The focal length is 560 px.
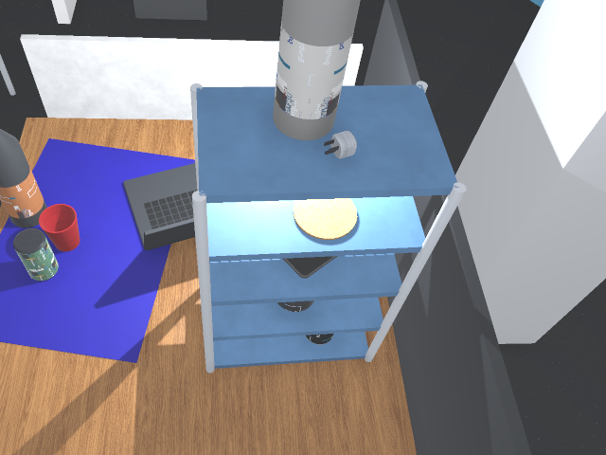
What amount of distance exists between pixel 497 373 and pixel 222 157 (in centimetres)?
49.0

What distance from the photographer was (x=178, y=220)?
1.370 metres

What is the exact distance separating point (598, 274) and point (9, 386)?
1.738 metres

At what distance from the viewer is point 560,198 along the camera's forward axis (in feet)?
4.935

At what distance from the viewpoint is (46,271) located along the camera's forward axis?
4.017 feet

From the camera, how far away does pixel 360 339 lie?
4.070ft

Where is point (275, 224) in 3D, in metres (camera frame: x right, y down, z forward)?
(-0.043, -0.005, 0.865)

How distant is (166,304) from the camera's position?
4.105 feet

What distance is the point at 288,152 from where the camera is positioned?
76.0 cm

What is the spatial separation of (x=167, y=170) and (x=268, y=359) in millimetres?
583

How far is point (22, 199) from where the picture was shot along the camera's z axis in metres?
1.243

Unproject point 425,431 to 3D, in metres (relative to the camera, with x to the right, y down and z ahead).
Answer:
(0.232, 0.388, 1.078)

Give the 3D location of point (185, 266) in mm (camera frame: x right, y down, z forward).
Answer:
(-279, 93, 1313)

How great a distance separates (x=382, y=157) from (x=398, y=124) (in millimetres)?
73

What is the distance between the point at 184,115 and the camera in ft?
5.885

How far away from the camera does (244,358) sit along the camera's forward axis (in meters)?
1.184

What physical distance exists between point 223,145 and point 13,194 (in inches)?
28.11
